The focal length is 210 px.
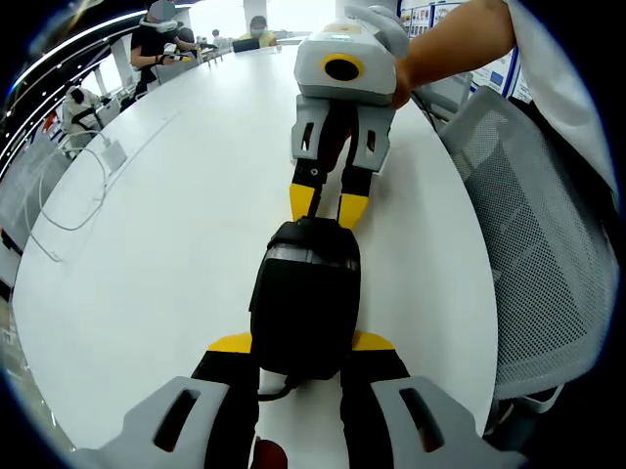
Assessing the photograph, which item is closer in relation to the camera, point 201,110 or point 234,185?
point 234,185

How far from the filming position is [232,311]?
151 millimetres

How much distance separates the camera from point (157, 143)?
300 mm

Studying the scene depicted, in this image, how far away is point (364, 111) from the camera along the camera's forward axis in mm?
146

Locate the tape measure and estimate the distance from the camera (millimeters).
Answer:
(305,294), 73 millimeters

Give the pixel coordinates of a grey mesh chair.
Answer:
(528, 225)

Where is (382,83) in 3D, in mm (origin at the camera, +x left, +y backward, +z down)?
(-54, -110, -110)

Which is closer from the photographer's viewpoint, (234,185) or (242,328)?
(242,328)

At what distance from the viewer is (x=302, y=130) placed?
16.0 centimetres

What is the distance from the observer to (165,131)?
1.064 feet

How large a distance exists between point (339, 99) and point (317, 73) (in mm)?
34

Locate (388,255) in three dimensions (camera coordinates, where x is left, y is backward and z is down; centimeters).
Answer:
(-7.4, -17.8, 1.6)

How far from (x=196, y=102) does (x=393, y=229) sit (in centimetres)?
56.1

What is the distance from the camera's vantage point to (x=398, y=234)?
0.190 meters

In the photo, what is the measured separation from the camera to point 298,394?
11.8 cm

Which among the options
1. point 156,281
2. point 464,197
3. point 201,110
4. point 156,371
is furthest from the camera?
point 201,110

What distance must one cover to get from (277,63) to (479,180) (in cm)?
82.5

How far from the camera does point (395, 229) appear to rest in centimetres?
19.2

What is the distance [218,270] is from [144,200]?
173 mm
